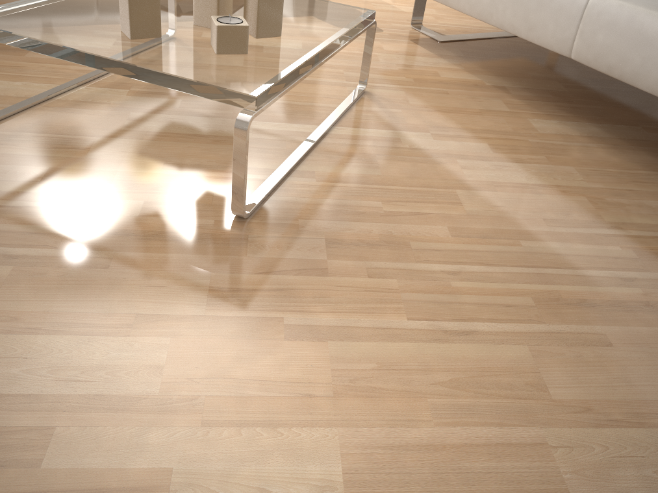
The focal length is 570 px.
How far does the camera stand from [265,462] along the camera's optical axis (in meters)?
0.72

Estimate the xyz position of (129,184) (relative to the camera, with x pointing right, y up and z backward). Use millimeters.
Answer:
(-402, 125, -1143)

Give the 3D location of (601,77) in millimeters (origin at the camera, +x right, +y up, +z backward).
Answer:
(1009, 620, -2030)

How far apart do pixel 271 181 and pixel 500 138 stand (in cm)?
68

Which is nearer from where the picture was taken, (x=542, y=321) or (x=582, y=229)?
(x=542, y=321)

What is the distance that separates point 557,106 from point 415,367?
123 cm

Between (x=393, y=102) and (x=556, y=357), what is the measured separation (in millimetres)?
941

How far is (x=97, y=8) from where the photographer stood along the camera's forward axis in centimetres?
125

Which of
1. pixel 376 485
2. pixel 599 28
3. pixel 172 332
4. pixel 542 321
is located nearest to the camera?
pixel 376 485

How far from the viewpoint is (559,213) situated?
4.06ft

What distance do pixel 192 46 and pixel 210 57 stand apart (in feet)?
0.23

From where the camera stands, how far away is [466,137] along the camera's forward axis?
1490mm

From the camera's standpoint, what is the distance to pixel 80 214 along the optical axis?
41.3 inches

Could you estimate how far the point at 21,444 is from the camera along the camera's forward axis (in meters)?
0.70

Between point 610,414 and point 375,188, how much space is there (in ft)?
2.00

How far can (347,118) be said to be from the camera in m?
1.51

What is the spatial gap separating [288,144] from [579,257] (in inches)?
26.8

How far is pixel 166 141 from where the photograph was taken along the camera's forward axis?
130 cm

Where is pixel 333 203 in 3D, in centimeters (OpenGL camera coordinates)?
(1, 9, -117)

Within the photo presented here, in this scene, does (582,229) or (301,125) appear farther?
(301,125)

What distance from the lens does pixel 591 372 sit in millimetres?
891

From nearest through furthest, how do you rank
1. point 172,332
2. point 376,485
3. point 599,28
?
point 376,485 < point 172,332 < point 599,28

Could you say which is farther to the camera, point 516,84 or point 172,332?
point 516,84
